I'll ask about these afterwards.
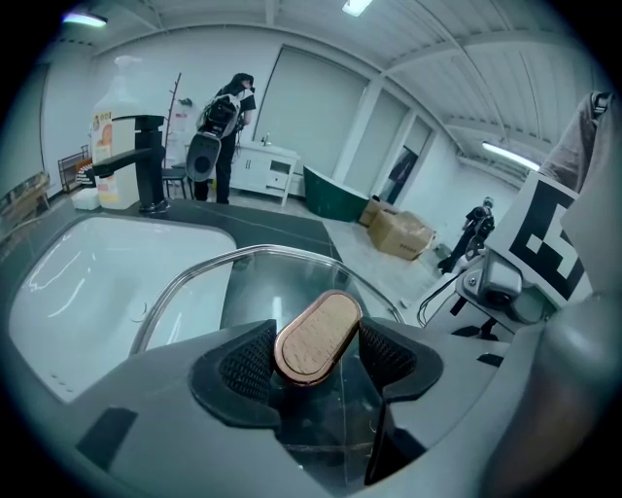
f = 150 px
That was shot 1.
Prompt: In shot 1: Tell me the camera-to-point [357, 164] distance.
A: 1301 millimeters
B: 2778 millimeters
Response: B

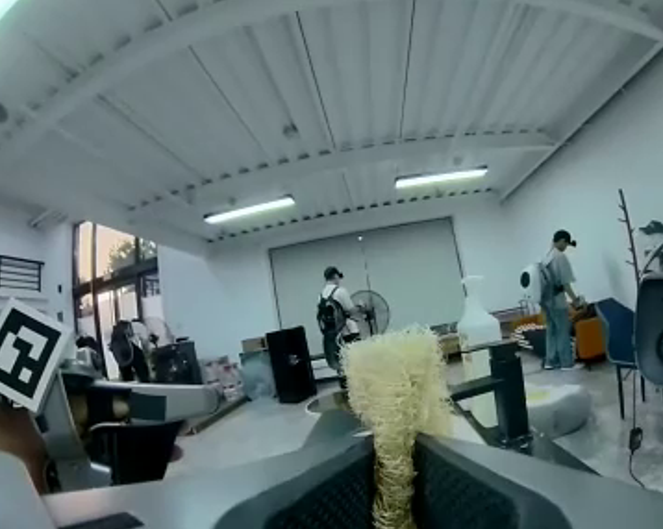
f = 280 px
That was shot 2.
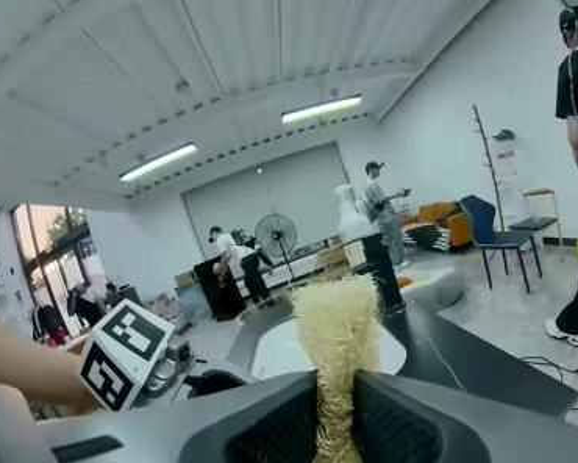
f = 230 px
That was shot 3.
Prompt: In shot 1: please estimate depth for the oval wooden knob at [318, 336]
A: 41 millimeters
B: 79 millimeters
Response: B

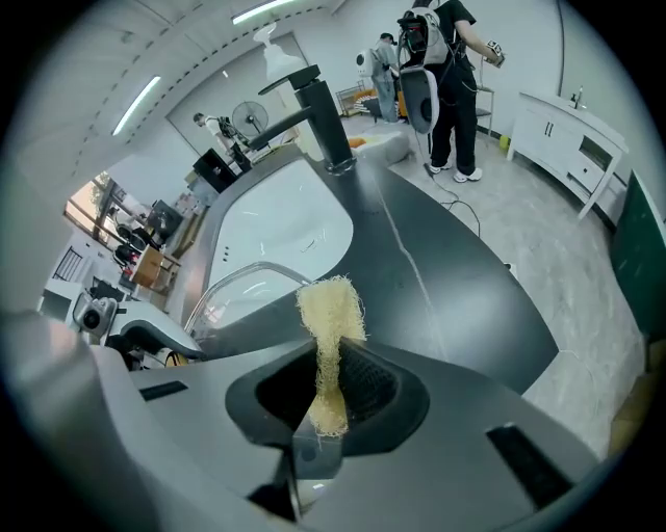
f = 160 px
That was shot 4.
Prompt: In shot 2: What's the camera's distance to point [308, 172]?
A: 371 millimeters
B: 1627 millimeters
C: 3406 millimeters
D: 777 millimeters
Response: C

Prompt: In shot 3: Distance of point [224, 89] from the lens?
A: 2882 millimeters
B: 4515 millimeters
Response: A

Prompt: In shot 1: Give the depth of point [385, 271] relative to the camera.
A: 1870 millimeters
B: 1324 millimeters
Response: A

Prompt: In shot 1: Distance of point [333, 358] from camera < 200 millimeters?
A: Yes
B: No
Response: A

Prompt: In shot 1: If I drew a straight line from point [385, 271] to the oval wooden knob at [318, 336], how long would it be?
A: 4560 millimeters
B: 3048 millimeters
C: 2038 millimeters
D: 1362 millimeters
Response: C

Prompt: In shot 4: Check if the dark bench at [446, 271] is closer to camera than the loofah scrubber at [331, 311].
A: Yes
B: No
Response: B

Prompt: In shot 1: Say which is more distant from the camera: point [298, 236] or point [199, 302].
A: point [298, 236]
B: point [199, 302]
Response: A

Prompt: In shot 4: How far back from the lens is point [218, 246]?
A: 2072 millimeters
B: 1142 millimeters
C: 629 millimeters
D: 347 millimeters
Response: D

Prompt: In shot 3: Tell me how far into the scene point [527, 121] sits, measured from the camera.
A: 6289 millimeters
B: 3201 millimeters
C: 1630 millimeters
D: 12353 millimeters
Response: C

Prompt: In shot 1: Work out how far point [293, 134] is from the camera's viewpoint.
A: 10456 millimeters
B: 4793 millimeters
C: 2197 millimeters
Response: C

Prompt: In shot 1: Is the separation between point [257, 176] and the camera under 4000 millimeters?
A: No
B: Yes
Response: B

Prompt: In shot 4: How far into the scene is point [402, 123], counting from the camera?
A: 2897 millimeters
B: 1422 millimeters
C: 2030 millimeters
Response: C

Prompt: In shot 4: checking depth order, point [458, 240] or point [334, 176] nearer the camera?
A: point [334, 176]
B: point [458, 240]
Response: B

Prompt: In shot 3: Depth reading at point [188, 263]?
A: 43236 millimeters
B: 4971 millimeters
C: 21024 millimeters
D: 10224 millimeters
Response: B

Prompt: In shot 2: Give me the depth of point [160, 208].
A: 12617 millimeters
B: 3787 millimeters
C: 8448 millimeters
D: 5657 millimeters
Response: B

